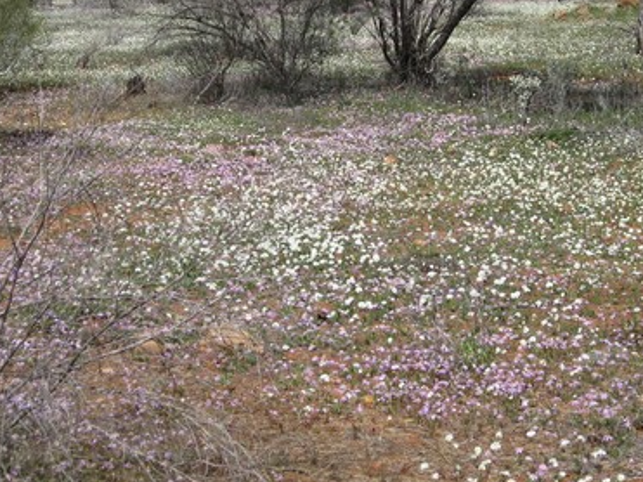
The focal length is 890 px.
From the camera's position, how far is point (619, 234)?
32.5ft

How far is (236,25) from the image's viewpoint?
21.1 meters

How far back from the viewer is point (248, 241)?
9.92 m

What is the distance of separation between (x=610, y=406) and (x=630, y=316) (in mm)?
1888

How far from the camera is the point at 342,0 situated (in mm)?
21823

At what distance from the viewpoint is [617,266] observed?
29.4 ft

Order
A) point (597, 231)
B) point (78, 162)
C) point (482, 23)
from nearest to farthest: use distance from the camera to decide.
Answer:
point (78, 162), point (597, 231), point (482, 23)

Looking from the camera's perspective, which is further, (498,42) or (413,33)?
(498,42)

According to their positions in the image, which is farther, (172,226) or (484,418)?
(172,226)

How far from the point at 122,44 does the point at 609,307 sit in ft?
100

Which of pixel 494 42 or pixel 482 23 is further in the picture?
pixel 482 23

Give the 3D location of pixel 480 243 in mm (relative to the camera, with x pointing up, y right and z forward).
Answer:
(-28, 1763, 9819)

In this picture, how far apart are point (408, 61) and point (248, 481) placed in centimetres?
1759

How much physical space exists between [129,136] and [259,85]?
674cm

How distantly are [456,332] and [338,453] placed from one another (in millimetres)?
2208

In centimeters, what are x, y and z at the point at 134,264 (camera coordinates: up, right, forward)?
(-23, -187, 907)

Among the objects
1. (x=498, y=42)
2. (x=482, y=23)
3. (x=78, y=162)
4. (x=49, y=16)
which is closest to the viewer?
(x=78, y=162)

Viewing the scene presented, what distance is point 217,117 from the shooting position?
61.7 feet

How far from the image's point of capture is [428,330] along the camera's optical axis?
7.55 m

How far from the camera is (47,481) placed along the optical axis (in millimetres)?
5131

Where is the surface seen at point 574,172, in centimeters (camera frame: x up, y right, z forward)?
(100, 369, 1286)

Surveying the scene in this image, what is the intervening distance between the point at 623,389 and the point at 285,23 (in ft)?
54.1

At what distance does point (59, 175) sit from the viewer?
4.69m
